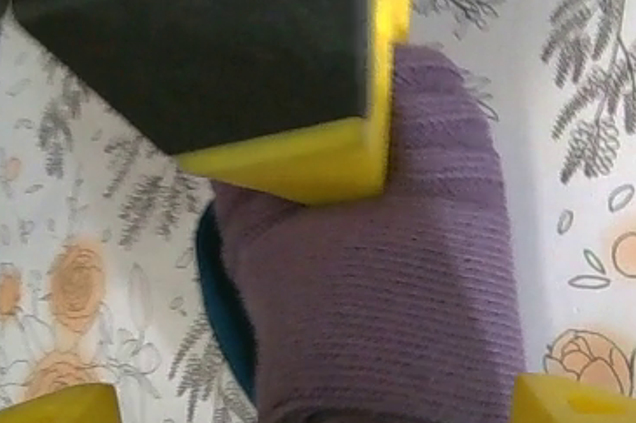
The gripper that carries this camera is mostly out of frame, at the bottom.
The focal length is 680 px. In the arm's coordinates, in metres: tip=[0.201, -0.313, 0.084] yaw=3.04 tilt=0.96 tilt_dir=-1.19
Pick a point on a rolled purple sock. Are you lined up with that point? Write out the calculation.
Rolled purple sock: at (387, 303)
Going straight down, the gripper lands at: (351, 412)
Error right in the image ≈ 0.004 m
Error up in the image ≈ 0.017 m
Image right, in the arm's axes = (cos(yaw), sin(yaw)) = (cos(3.04), sin(3.04)) = (-0.995, 0.101)
Image up, in the arm's axes = (-sin(yaw), cos(yaw)) = (-0.101, -0.995)
Move = error right × image right + error up × image up = 0.004 × (-0.995, 0.101) + 0.017 × (-0.101, -0.995) = (-0.006, -0.017) m
New position = tip + move = (0.201, -0.313) + (-0.006, -0.017) = (0.195, -0.330) m
Length of the move = √((-0.006)² + (-0.017)²) = 0.018 m
Lined up (within 0.02 m)? 0.018 < 0.02, so yes
